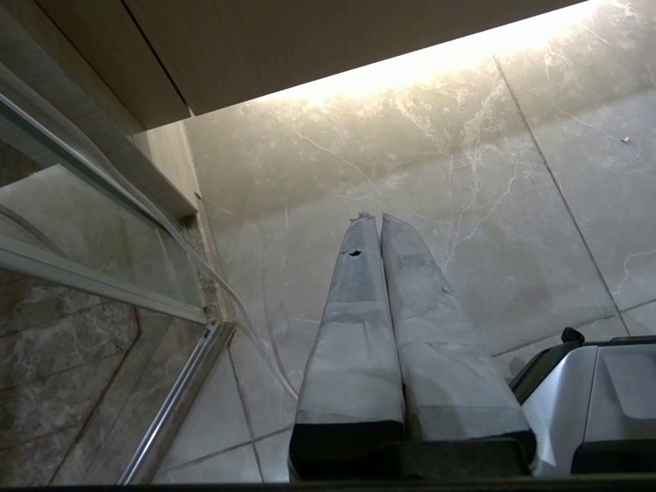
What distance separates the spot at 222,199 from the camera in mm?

I'd say 701 millimetres.

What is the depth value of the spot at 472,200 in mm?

Around 693 millimetres.

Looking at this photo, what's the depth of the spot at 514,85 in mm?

Approximately 745 millimetres.

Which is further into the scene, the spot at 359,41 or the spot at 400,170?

That's the spot at 400,170.

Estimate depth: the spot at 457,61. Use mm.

761 millimetres from the camera.

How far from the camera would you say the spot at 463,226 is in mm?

It's 683 millimetres away.

